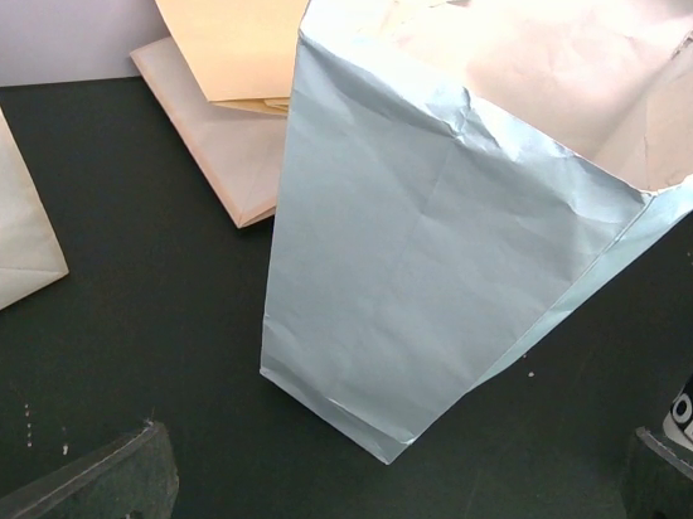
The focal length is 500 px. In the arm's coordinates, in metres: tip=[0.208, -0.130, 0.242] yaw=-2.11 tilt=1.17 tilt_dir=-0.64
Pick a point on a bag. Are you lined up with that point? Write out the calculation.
Bag: pixel (447, 224)
Going straight down, the gripper lands: below the picture
Offset right in the picture ~ 0.020 m
Offset up in the picture ~ 0.090 m
Picture right, in the arm's axes = (cos(yaw), sin(yaw)) = (cos(-2.11), sin(-2.11)) = (-0.513, -0.858)
Picture up, in the arm's axes = (-sin(yaw), cos(yaw)) = (0.858, -0.513)
Move = offset right * picture right + offset up * picture up = 0.020 * (-0.513, -0.858) + 0.090 * (0.858, -0.513) = (0.067, -0.063) m
Target = tip + move = (0.208, -0.130) + (0.067, -0.063) = (0.275, -0.193) m
Distance to move = sqrt(0.067**2 + (-0.063)**2) = 0.092 m
Lined up (within 0.02 m)? 0.092 >= 0.02, so no
